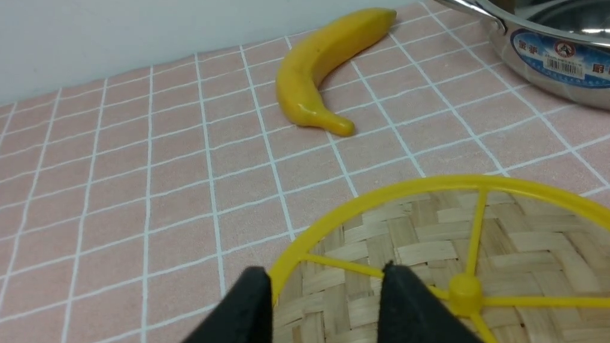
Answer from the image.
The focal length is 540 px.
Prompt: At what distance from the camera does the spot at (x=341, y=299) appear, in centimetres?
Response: Approx. 25.9 cm.

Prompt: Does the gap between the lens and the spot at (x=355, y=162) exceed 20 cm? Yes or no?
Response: Yes.

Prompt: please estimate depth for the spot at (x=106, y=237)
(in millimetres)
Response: Approx. 366 mm.

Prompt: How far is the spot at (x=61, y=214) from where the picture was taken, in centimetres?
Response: Approx. 39.5 cm.

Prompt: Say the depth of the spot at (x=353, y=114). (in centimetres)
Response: Approx. 42.3 cm.

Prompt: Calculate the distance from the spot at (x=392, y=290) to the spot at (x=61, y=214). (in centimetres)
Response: Approx. 35.0 cm.

